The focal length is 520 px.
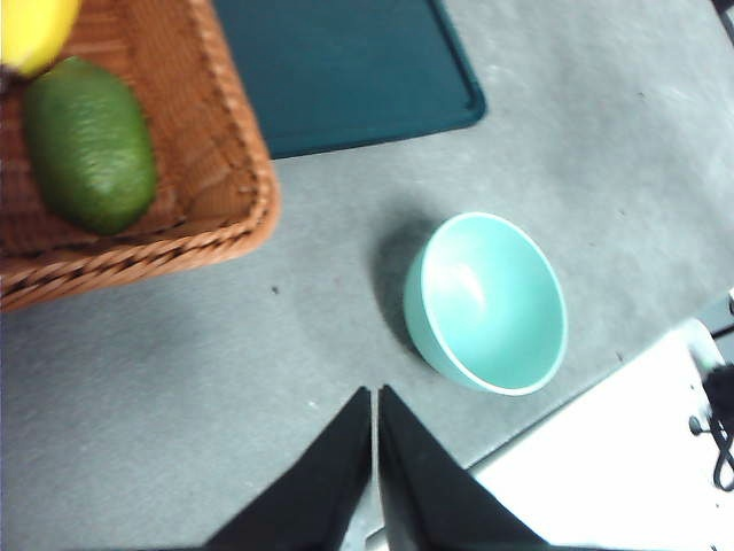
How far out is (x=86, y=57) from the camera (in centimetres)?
29.4

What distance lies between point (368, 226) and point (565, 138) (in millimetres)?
277

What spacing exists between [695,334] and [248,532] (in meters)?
0.585

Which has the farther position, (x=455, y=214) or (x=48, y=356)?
(x=455, y=214)

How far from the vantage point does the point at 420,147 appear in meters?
0.423

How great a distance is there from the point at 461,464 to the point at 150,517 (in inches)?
7.62

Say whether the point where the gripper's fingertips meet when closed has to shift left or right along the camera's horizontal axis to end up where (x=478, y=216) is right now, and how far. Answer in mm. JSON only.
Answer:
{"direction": "right", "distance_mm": 68}

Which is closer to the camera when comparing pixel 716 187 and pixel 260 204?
pixel 260 204

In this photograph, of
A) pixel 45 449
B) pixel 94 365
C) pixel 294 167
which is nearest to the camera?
pixel 45 449

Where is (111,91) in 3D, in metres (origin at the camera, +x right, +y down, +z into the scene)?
(-0.121, -0.085, 0.240)

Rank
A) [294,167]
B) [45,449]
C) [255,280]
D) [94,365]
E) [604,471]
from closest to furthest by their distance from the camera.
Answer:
[45,449], [94,365], [255,280], [294,167], [604,471]

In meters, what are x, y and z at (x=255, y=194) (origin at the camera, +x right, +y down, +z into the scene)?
(-0.061, -0.041, 0.263)

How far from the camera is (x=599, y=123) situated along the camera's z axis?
22.65 inches

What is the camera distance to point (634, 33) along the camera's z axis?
0.692m

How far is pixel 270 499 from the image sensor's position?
7.7 centimetres

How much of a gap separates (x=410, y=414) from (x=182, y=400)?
8.01 inches

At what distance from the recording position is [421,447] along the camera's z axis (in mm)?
91

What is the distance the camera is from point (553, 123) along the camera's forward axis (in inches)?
20.90

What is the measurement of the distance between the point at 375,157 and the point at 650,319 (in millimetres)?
320

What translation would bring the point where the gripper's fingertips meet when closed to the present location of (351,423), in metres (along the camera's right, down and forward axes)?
(-0.006, -0.001, -0.022)

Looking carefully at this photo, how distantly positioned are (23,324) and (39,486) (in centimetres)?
7.5

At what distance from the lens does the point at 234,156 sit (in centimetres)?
27.0

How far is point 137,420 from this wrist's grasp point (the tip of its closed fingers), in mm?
187

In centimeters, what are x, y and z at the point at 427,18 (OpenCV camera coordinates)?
(4.7, -23.3, 47.4)

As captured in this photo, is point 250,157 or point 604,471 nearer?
point 250,157

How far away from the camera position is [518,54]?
0.537m

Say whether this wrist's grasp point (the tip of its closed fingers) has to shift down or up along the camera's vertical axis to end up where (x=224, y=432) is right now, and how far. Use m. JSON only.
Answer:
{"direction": "down", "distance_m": 0.054}
